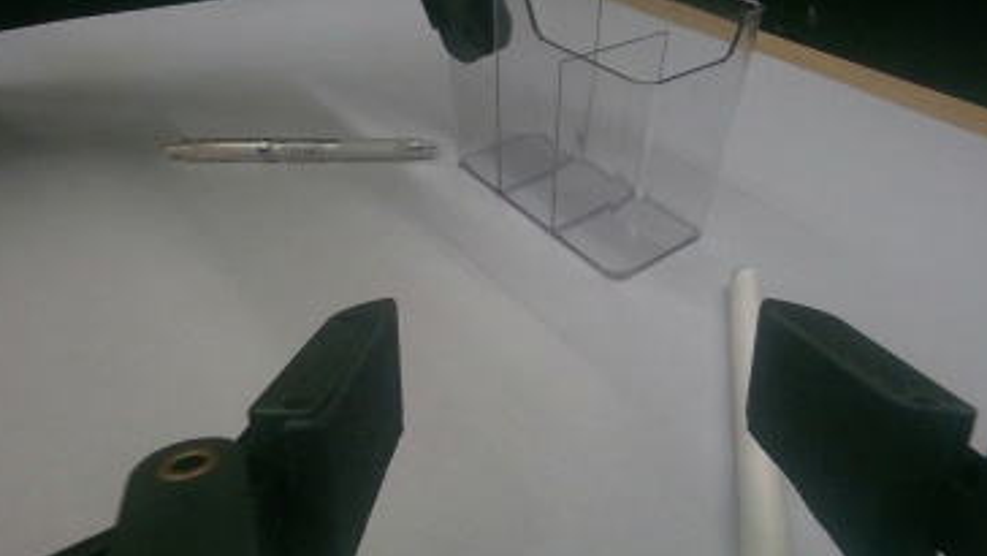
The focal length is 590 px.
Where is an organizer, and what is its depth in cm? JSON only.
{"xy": [603, 93], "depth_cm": 20.6}
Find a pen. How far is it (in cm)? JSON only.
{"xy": [242, 150], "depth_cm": 31.8}
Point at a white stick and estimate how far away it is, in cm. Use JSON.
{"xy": [766, 551], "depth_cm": 16.0}
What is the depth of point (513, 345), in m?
0.225
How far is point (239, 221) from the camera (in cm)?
28.0
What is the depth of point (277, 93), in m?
0.383
